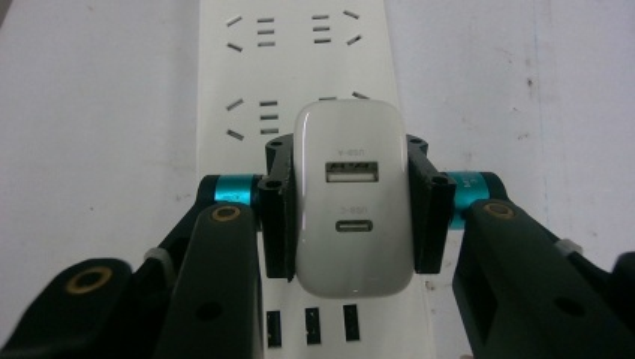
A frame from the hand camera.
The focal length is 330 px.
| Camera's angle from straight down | 15 deg |
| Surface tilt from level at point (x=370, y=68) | 1 deg |
